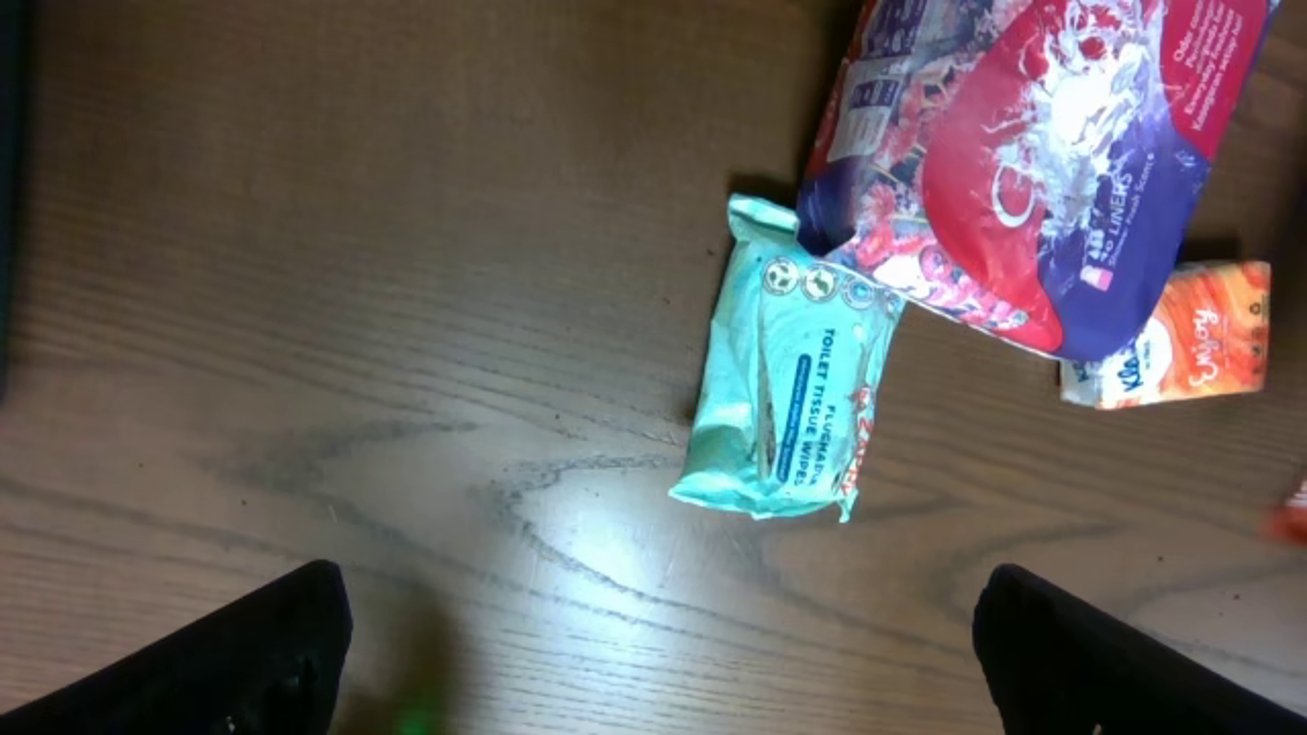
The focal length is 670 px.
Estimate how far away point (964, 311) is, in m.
0.22
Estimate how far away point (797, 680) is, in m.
0.33
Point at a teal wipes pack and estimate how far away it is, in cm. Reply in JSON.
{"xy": [805, 319], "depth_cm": 24.7}
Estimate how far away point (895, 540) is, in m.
0.31
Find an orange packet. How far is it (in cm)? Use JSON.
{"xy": [1195, 356], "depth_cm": 26.0}
